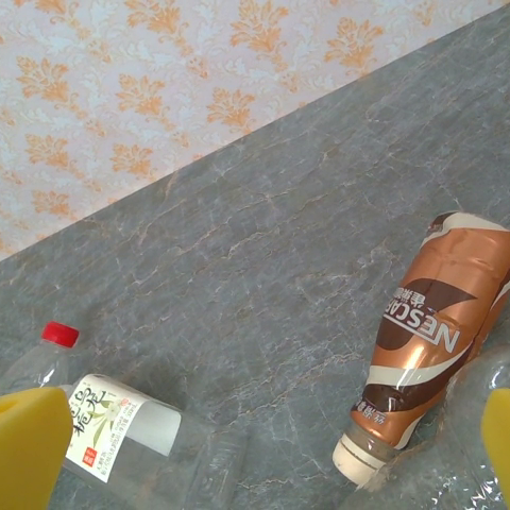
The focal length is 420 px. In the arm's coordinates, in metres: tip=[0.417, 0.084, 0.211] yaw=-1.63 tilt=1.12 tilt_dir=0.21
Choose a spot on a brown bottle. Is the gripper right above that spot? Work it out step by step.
Brown bottle: at (441, 329)
Where the gripper would land: (419, 470)
Error right in the picture ~ 0.024 m
Error up in the picture ~ 0.066 m
Picture right, in the arm's axes = (cos(yaw), sin(yaw)) = (cos(-1.63), sin(-1.63)) = (-0.059, -0.998)
Picture up, in the arm's axes = (-sin(yaw), cos(yaw)) = (0.998, -0.059)
Move = error right * picture right + error up * picture up = 0.024 * (-0.059, -0.998) + 0.066 * (0.998, -0.059) = (0.064, -0.028) m
Target = tip + move = (0.417, 0.084) + (0.064, -0.028) = (0.481, 0.056) m
Distance to move = sqrt(0.064**2 + (-0.028)**2) = 0.070 m
Lined up (within 0.02 m)? 0.070 >= 0.02, so no
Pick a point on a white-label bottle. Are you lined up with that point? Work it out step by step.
White-label bottle: at (106, 420)
Where the gripper would land: (419, 470)
Error right in the picture ~ -0.220 m
Error up in the picture ~ 0.045 m
Picture right, in the arm's axes = (cos(yaw), sin(yaw)) = (cos(-1.63), sin(-1.63)) = (-0.059, -0.998)
Picture up, in the arm's axes = (-sin(yaw), cos(yaw)) = (0.998, -0.059)
Move = error right * picture right + error up * picture up = -0.220 * (-0.059, -0.998) + 0.045 * (0.998, -0.059) = (0.058, 0.217) m
Target = tip + move = (0.417, 0.084) + (0.058, 0.217) = (0.475, 0.301) m
Distance to move = sqrt(0.058**2 + 0.217**2) = 0.225 m
Lined up (within 0.02 m)? 0.225 >= 0.02, so no
